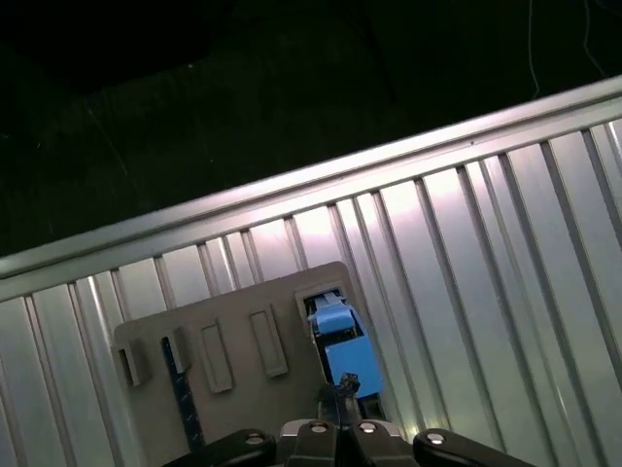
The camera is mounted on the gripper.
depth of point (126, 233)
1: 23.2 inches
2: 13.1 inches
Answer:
2
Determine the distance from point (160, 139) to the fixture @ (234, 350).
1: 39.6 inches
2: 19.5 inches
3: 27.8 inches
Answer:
1
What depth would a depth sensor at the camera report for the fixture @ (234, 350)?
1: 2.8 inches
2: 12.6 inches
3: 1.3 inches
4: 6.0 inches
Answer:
2
